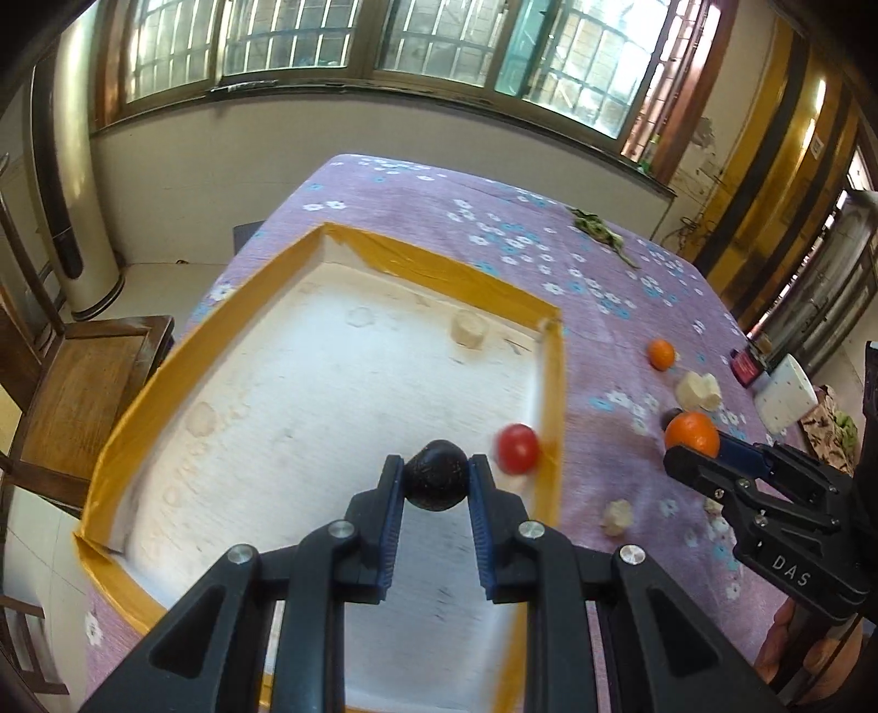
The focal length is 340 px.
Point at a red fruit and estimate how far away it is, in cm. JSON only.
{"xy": [517, 448], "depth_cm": 19.8}
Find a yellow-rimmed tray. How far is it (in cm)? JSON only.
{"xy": [181, 351], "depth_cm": 15.8}
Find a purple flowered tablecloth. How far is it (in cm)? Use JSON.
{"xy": [494, 220], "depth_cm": 45.9}
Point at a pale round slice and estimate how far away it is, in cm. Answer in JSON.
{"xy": [468, 329], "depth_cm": 26.6}
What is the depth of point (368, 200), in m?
0.408
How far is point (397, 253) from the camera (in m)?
0.284
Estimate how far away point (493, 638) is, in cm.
14.4
